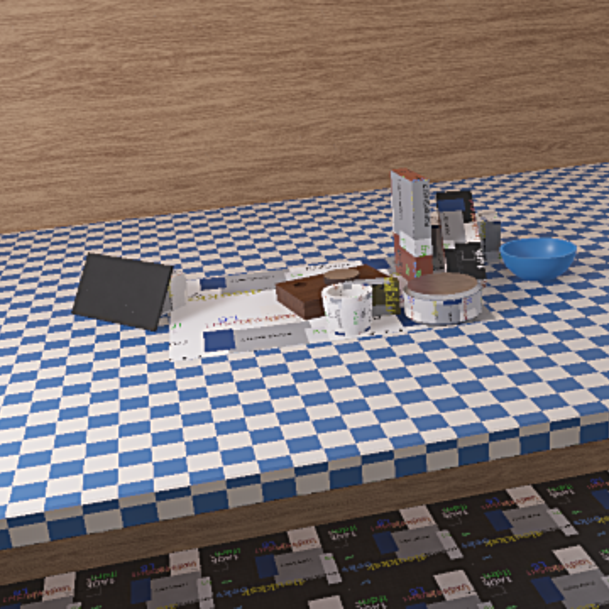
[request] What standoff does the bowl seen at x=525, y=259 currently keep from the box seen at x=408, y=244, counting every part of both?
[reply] 8 cm
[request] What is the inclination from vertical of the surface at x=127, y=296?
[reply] 31 deg
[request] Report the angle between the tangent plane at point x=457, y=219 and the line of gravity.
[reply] 61 deg
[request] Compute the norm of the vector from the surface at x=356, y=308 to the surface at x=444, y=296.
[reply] 9 cm
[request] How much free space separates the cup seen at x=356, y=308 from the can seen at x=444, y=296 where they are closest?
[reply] 4 cm
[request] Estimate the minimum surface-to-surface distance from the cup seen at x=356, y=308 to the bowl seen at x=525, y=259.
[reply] 19 cm
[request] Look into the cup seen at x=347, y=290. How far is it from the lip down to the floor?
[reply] 4 cm
